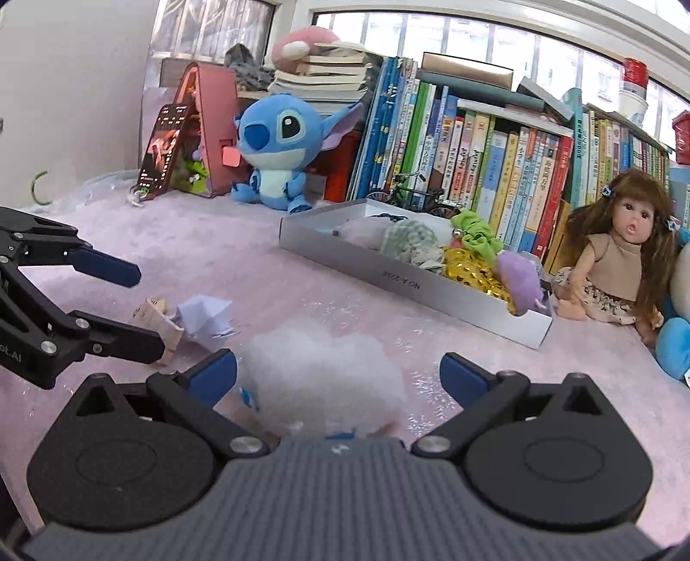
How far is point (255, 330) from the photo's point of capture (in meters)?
0.226

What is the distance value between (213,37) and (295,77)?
31.8 centimetres

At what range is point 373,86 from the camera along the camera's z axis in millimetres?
492

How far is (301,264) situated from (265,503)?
0.298 metres

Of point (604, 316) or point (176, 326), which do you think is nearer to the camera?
point (176, 326)

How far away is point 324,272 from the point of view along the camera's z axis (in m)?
0.325

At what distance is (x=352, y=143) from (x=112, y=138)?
0.465 metres

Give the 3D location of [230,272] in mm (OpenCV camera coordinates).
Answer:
(-107, -3, 295)

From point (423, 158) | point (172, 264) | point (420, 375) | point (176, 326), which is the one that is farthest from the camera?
point (423, 158)

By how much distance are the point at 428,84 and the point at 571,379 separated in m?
0.532

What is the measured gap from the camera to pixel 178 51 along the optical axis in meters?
0.520

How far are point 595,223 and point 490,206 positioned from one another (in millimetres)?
199

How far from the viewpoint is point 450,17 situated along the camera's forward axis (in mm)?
562

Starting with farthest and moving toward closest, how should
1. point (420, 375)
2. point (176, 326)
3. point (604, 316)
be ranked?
point (604, 316), point (420, 375), point (176, 326)

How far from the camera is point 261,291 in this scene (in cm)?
27.3

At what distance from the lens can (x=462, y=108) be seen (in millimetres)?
460

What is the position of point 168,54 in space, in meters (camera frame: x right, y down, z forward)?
(-0.379, -0.482, 0.502)

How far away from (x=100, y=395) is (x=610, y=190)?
1.742 ft

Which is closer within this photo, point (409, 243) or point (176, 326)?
point (176, 326)

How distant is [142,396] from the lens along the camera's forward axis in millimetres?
76

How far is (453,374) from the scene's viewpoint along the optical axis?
0.114 metres

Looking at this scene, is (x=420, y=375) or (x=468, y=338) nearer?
(x=420, y=375)

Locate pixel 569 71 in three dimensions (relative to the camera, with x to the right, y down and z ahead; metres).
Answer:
(0.556, -0.496, 0.511)
